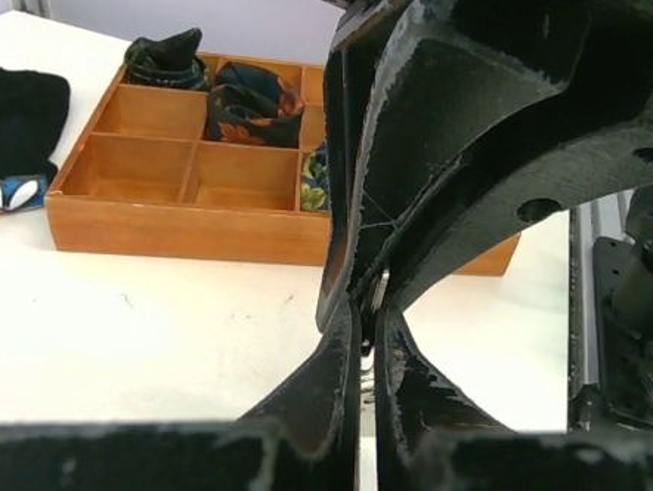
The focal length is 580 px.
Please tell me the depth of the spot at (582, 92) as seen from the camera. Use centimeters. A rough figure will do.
9 cm
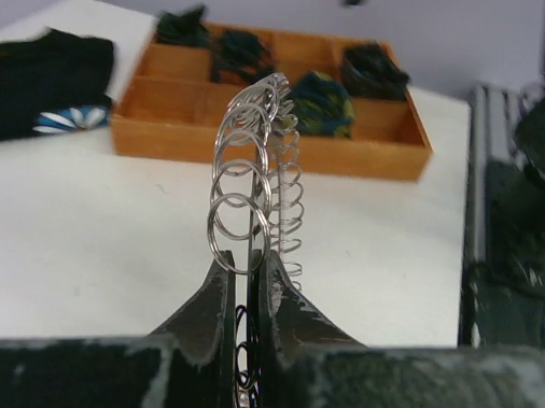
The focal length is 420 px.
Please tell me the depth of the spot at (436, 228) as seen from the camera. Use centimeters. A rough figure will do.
44 cm
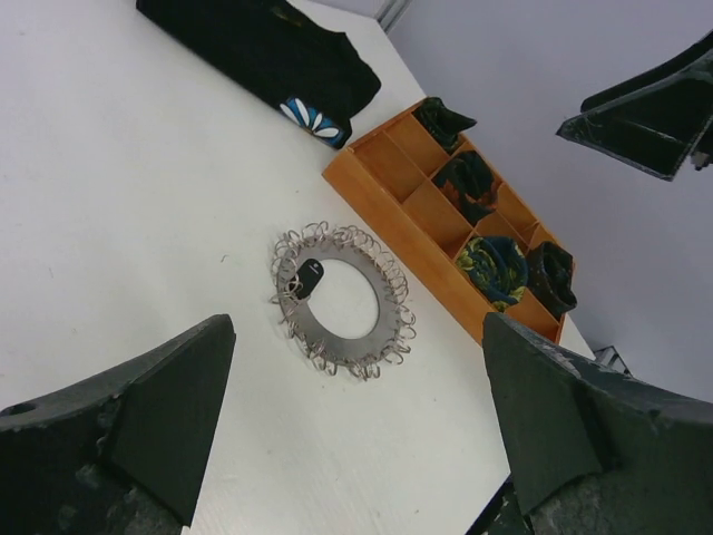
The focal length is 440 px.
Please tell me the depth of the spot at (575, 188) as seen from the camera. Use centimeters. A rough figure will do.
69 cm
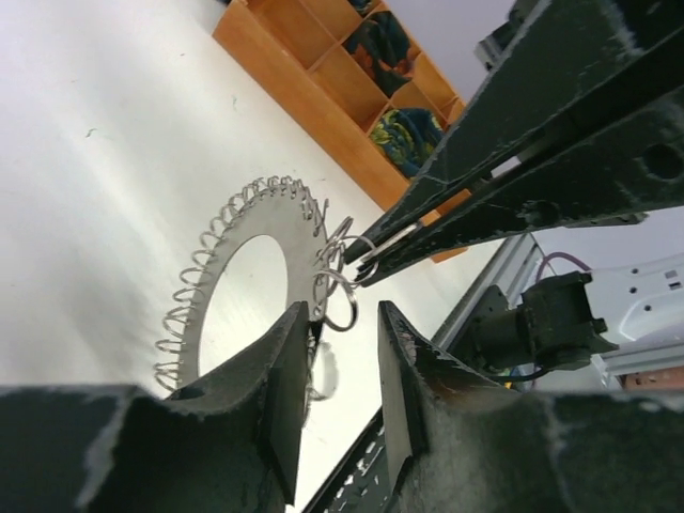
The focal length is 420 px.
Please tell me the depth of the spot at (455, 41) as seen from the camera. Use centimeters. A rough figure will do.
65 cm
